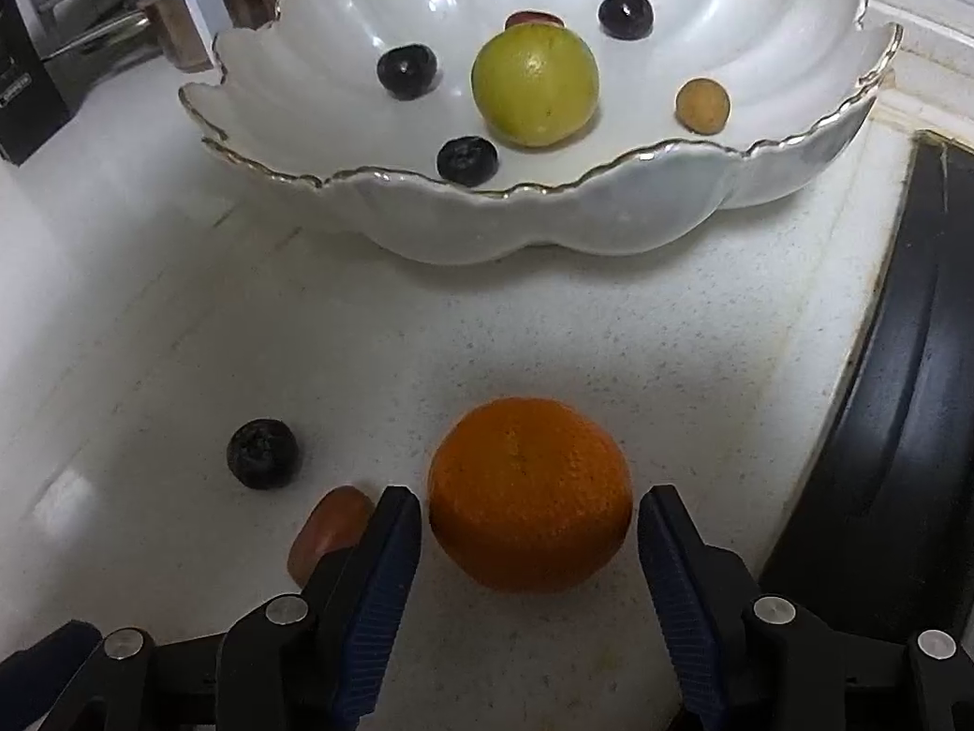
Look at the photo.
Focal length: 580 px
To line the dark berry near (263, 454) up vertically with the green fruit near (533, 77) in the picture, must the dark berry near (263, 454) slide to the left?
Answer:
no
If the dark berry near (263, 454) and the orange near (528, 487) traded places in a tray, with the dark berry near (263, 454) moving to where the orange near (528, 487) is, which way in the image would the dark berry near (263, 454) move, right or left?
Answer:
right
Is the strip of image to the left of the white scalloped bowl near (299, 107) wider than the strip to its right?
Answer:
no
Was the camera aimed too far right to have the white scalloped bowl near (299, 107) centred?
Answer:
yes
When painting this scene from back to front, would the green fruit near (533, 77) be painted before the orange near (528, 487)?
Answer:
yes
